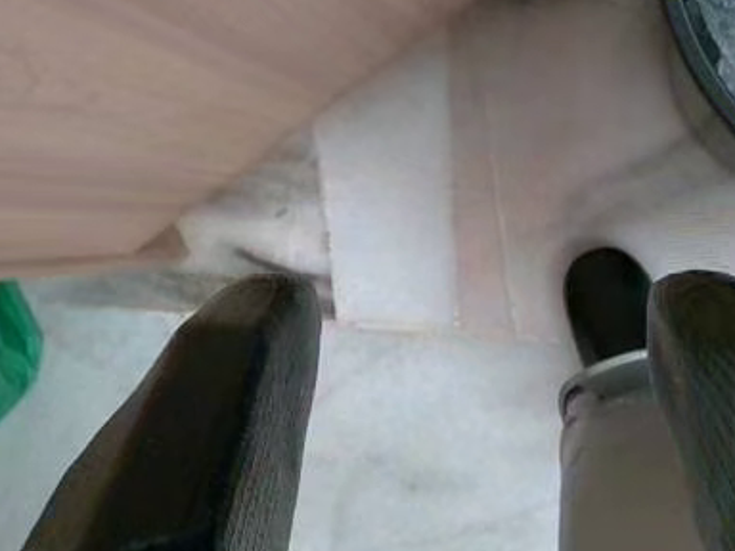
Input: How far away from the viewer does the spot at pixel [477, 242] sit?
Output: About 25.7 in from the camera.
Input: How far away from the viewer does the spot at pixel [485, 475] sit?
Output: About 26.4 in from the camera.
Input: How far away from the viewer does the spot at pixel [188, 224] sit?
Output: About 28.9 in from the camera.
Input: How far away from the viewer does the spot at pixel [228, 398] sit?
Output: About 2.7 in from the camera.
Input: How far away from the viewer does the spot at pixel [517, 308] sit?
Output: About 25.5 in from the camera.
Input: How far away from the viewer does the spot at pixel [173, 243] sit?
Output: About 28.3 in from the camera.
